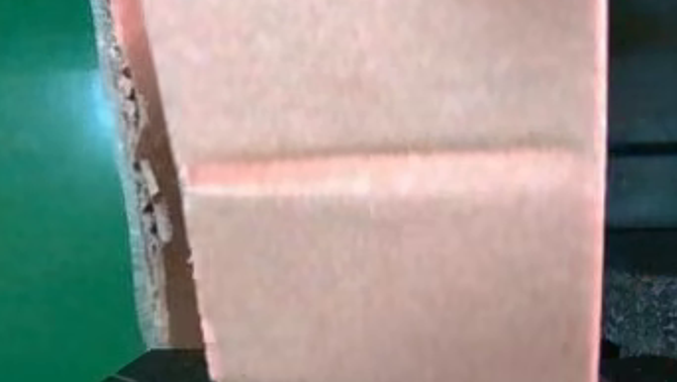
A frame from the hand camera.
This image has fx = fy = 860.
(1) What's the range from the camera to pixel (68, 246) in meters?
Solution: 1.33
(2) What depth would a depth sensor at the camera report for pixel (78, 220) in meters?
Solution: 1.31
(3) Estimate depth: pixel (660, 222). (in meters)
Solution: 0.47
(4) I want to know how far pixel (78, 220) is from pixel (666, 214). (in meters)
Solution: 1.02
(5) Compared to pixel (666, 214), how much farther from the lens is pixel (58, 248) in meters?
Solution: 0.86
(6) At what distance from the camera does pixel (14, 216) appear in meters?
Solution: 1.34
